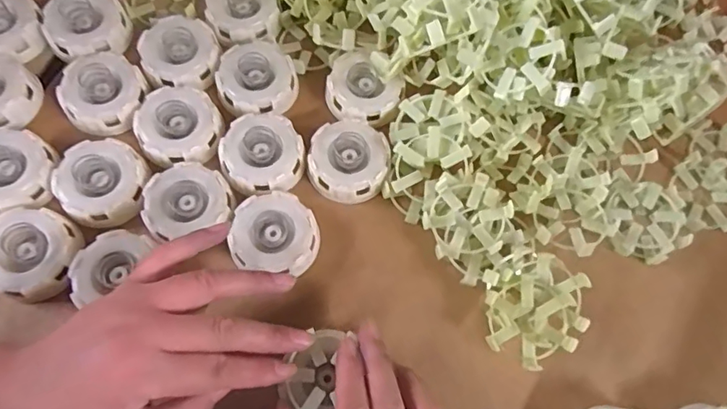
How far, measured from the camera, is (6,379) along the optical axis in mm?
280

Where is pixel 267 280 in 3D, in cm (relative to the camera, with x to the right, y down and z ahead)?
(-5.8, 4.6, 31.7)

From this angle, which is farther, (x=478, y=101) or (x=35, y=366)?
(x=478, y=101)

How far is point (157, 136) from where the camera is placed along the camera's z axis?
15.16 inches

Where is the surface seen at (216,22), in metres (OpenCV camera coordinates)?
(-0.118, -0.146, 0.423)

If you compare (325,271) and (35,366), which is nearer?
(35,366)

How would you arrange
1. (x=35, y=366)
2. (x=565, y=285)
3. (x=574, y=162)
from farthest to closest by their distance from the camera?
(x=574, y=162)
(x=565, y=285)
(x=35, y=366)

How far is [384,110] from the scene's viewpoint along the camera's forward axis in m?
0.398

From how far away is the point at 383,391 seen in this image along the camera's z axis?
0.969 feet

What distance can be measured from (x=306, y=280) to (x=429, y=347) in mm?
97

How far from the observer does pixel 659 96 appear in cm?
36.9

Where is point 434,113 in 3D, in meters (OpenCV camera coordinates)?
(0.053, -0.068, 0.389)

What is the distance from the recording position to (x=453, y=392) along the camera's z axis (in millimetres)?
346

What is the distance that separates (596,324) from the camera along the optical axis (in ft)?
1.202

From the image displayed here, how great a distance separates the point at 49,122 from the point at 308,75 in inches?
7.92

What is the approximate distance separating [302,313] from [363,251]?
0.061 m

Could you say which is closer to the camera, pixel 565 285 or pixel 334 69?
pixel 565 285

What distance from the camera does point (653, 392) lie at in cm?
35.3

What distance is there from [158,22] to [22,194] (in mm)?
168

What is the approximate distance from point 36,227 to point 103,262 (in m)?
0.055

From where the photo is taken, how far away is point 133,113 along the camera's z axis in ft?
1.289

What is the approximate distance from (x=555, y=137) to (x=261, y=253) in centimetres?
24.4

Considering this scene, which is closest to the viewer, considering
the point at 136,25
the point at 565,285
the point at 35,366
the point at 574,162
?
the point at 35,366
